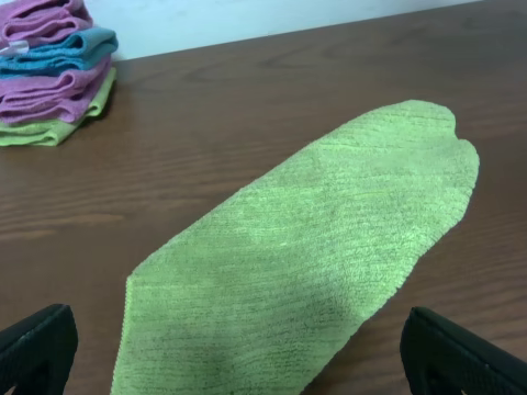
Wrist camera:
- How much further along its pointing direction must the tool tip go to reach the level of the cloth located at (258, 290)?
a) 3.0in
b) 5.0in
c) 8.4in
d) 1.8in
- b)
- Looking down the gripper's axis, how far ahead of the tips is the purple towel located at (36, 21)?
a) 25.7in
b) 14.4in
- b)
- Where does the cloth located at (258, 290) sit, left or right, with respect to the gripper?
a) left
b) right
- b)
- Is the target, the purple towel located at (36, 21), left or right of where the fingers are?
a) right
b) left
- b)
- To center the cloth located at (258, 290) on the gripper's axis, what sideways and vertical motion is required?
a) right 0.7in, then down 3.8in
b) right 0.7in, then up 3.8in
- a)
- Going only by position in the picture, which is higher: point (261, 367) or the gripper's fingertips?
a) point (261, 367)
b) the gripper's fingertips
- b)
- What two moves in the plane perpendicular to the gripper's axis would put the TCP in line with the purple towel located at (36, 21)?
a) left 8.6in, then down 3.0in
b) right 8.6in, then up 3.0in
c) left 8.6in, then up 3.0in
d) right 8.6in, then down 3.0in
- c)
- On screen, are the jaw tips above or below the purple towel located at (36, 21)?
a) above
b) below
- b)
